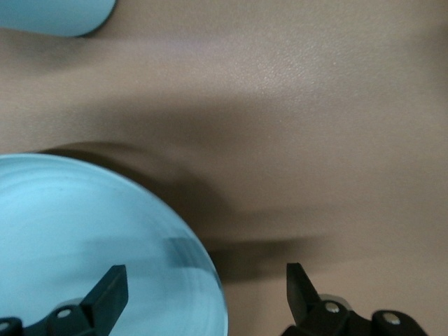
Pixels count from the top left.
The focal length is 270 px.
Gripper's trailing side when heading for the blue cup at (x=59, y=17), camera view: right or left? right
Would a gripper entering from the left border of the photo reach the blue plate at (x=75, y=220) sooner than one entering from the right border? yes
Would a small rightward shift of the gripper, as seen by the wrist camera, take it away from or toward the blue cup at (x=59, y=17)? away from
